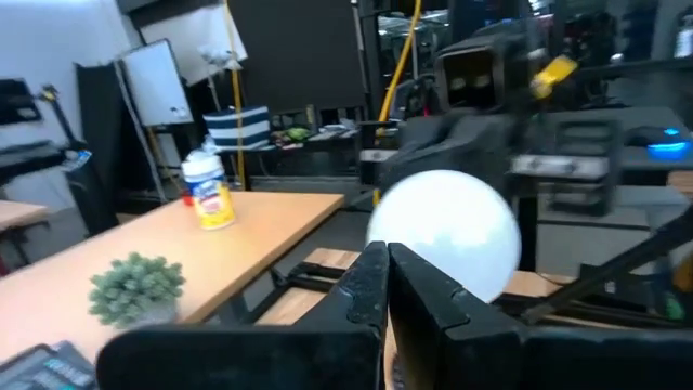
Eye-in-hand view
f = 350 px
How long would a straight line from the lightbulb at (444, 234) to the spot at (100, 204) be? Write numbers in words.
Answer: one thousand eight hundred twenty-eight millimetres
How distant is the spot at (578, 187) from the spot at (270, 217)? Write numbers in words.
Answer: nine hundred ninety-five millimetres
Could you work out the distance between the spot at (314, 17) and the spot at (31, 41)? Write numbers in words.
Answer: two thousand seven hundred two millimetres
What depth does the camera see the lightbulb at (444, 234) at? Write numbers in words.
Answer: one hundred thirty-five millimetres
Camera-to-spot at (31, 41) range? Write numbers in words.
Answer: three thousand two hundred ninety-nine millimetres
Let me know the depth of the spot at (270, 217). Write numbers in words.
Answer: one thousand one hundred twenty-one millimetres
